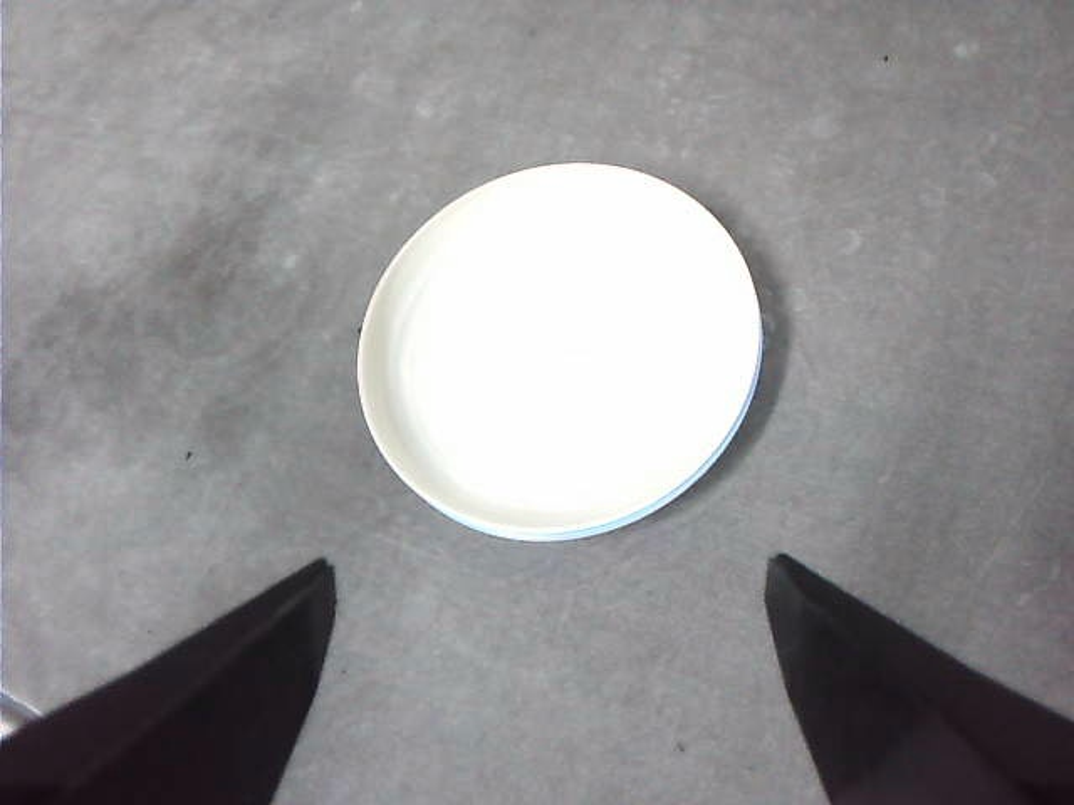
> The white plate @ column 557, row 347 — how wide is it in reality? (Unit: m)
about 0.203 metres
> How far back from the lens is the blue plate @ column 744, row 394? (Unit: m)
about 0.348 metres
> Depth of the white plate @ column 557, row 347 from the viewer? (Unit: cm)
about 40.3 centimetres
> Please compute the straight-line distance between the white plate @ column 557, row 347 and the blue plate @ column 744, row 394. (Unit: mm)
about 105 millimetres
